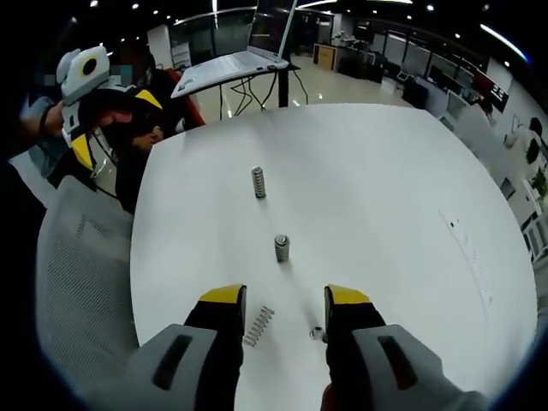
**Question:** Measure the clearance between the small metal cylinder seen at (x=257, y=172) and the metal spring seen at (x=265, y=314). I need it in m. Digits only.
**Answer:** 0.15

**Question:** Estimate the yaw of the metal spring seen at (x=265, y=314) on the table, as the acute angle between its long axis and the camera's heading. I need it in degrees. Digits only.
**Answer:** 31

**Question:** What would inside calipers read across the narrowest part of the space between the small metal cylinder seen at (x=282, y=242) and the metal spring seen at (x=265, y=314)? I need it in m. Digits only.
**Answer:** 0.06

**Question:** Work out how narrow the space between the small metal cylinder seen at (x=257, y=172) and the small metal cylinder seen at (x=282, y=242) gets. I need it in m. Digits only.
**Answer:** 0.09

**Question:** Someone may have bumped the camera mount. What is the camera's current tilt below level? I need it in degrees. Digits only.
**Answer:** 54

